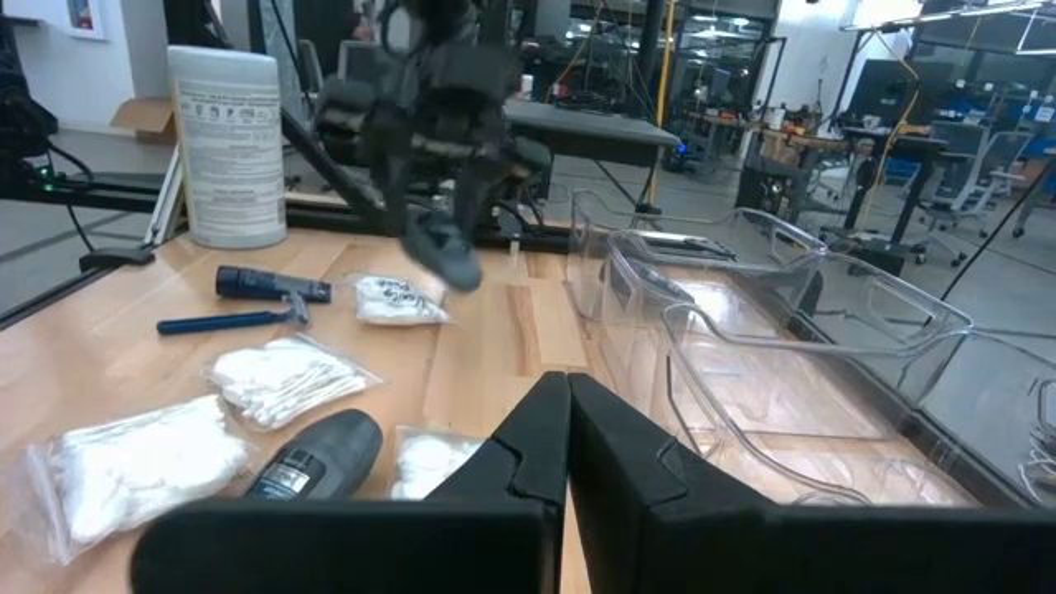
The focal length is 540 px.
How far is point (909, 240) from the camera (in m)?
4.682
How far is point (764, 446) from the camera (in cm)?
39.7
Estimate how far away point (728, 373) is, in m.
0.493
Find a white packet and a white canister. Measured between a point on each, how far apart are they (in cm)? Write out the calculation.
White packet: pixel (276, 380), depth ≈ 36.2 cm
White canister: pixel (225, 81), depth ≈ 54.8 cm
Difference across the image ≈ 31.4 cm
Depth difference = 54.8 - 36.2 = 18.6 cm
Distance = √(difference across the image² + depth difference²) = √(31.4² + 18.6²) = 36.5 cm
